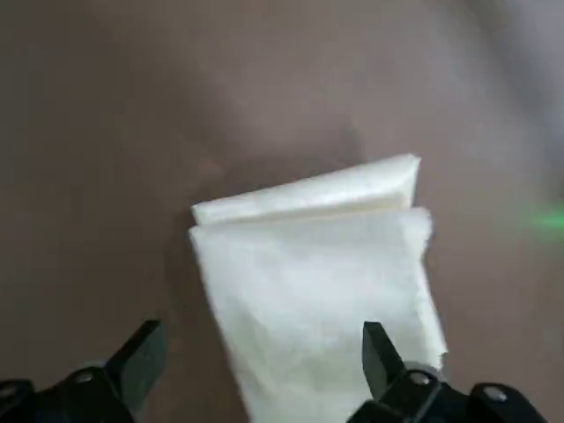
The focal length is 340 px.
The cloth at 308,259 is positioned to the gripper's right.
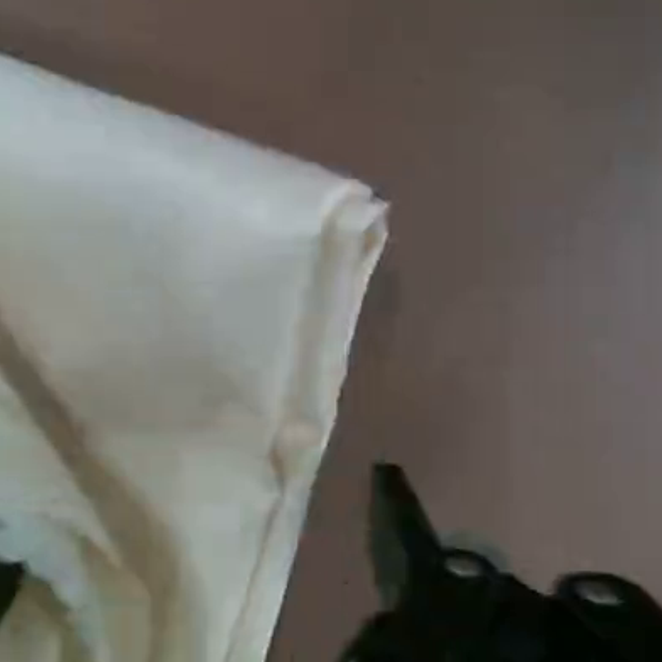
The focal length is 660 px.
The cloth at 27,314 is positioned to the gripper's left.
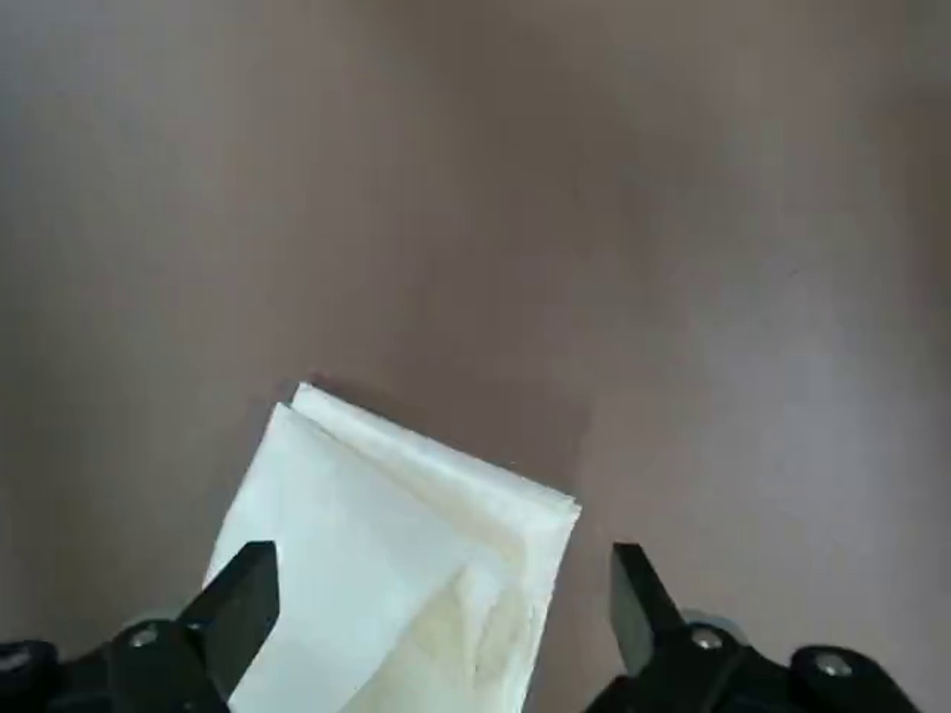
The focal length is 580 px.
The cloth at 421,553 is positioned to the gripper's left.
